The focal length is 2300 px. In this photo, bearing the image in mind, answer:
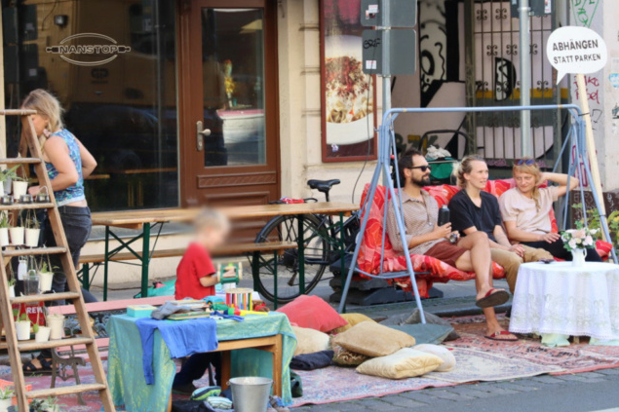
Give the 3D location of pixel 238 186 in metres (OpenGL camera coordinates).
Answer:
(-0.76, 0.21, -24.57)

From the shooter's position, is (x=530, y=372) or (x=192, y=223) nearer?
(x=192, y=223)

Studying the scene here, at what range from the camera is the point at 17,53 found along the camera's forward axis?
22672 millimetres

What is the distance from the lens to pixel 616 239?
1959 cm

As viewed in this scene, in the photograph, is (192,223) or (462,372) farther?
(462,372)

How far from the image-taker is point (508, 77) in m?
30.3

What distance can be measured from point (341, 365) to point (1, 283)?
365 centimetres

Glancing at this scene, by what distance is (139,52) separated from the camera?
2373cm

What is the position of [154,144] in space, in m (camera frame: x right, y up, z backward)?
(-1.62, 0.64, -23.97)

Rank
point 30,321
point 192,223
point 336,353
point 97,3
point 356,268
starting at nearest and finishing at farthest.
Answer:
1. point 192,223
2. point 30,321
3. point 336,353
4. point 356,268
5. point 97,3

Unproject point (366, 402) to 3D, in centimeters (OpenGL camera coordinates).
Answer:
(35, -121, -1413)

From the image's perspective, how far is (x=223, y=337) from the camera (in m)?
13.5

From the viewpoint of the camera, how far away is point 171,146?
2405 centimetres

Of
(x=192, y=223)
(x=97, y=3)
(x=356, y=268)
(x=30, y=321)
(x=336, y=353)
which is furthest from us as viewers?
(x=97, y=3)

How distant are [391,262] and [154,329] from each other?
6176 mm

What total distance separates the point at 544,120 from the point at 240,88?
6114 mm

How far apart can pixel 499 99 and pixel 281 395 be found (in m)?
17.2

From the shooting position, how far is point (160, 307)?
45.0 feet

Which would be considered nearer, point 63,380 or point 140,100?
point 63,380

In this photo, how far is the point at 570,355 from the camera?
16472mm

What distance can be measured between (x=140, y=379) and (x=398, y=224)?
17.2 ft

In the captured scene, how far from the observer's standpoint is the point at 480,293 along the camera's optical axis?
1791 cm

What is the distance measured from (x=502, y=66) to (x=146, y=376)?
17688 millimetres
